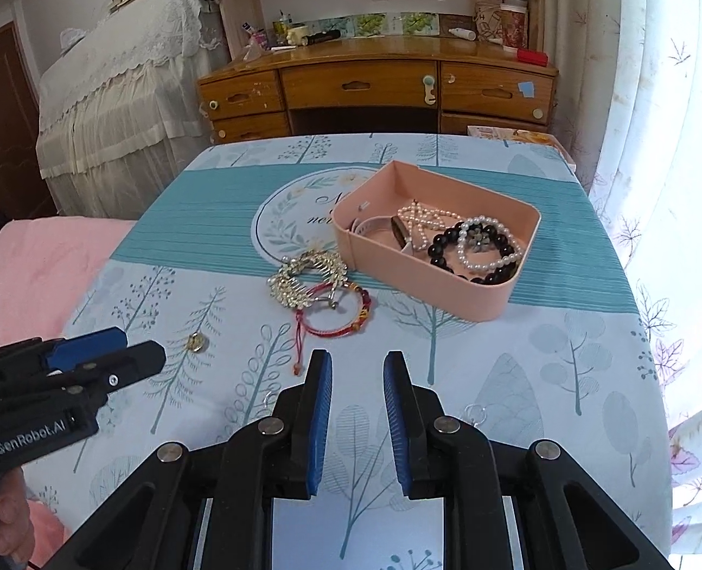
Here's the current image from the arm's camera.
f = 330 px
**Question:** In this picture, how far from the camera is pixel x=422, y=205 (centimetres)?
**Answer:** Pixel x=422, y=205 sits about 37.1 cm away.

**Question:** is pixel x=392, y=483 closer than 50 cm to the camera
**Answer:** Yes

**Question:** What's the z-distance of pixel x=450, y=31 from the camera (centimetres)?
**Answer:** It's 102.7 cm away.

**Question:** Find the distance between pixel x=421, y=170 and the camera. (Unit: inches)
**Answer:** It's about 13.5 in away.

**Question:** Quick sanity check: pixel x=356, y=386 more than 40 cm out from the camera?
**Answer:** No

